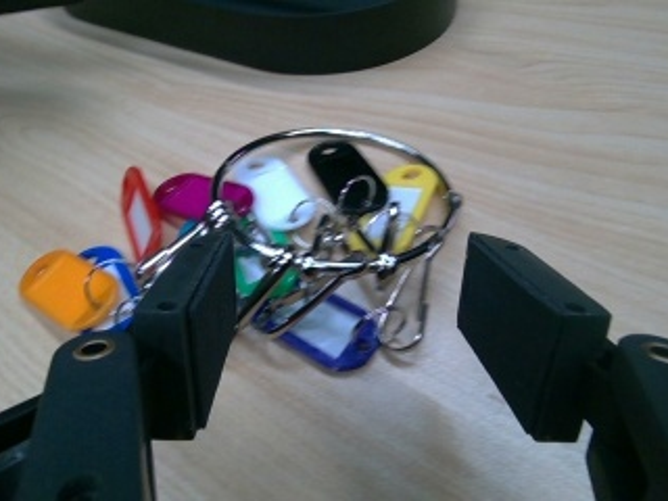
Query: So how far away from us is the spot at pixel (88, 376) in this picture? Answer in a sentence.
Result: Along the camera's viewing axis, the spot at pixel (88, 376) is 5.9cm out.
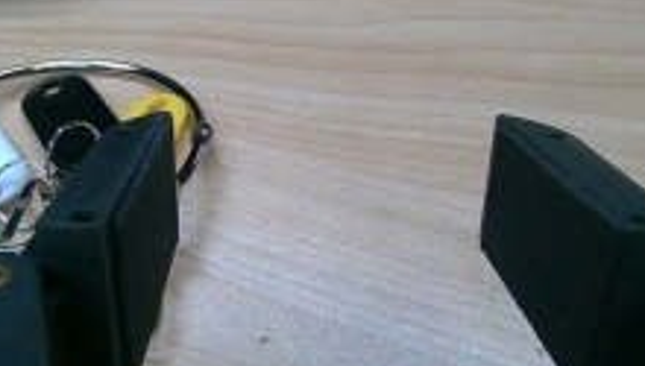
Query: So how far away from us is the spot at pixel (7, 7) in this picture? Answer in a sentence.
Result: Along the camera's viewing axis, the spot at pixel (7, 7) is 22.2cm out.
